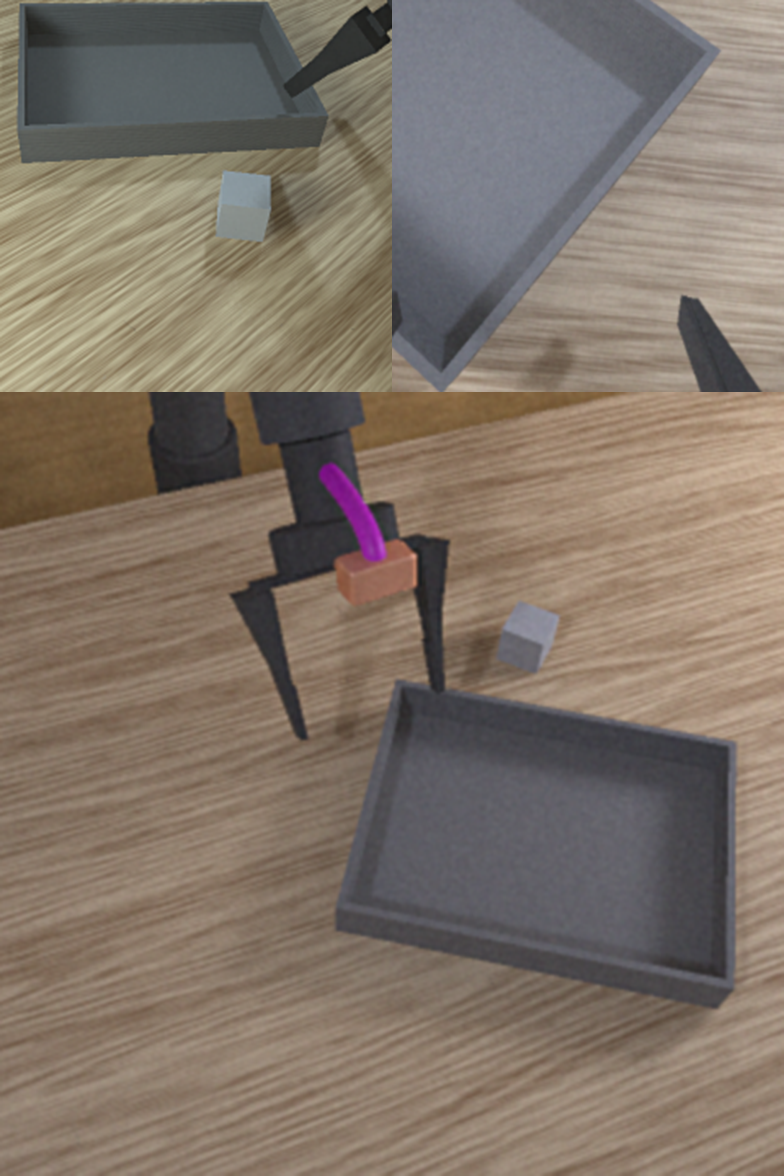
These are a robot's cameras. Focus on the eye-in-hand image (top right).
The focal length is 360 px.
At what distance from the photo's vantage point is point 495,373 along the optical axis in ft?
0.621

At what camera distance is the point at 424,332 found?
0.174 m

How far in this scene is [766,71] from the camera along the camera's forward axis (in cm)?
23.0

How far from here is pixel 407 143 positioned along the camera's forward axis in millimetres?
203

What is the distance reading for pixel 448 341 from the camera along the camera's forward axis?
0.185 meters
